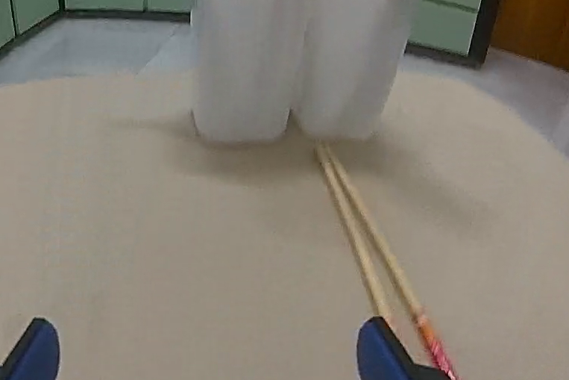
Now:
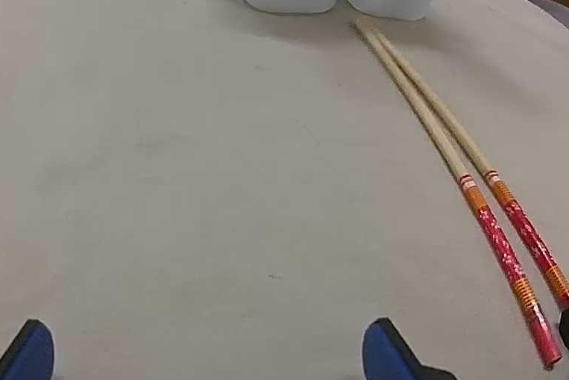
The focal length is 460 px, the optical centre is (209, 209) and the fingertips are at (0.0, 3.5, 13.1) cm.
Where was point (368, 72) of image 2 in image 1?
[317, 206]
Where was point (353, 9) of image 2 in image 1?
[303, 133]
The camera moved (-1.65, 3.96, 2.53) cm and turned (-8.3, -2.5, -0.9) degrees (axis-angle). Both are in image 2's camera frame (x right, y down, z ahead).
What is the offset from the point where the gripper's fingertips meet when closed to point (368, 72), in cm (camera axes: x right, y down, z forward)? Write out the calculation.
In image 1: (317, 206)
Lens distortion: too large to triangulate
Depth ≈ 23.5 cm
Right of the camera ≈ 8.8 cm
Down from the camera ≈ -7.6 cm
Offset = (right, down, depth) − fingertips = (8.8, -7.6, 23.5) − (0.0, 3.5, 13.1) = (8.8, -11.1, 10.4) cm
Would closing now pinch that exact spot? no
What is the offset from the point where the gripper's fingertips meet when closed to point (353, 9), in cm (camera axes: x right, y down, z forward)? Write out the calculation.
In image 1: (303, 133)
Lens distortion: too large to triangulate
Depth ≈ 29.3 cm
Right of the camera ≈ 10.2 cm
Down from the camera ≈ -14.2 cm
Offset = (right, down, depth) − fingertips = (10.2, -14.2, 29.3) − (0.0, 3.5, 13.1) = (10.2, -17.7, 16.2) cm
Would closing now pinch that exact spot? no
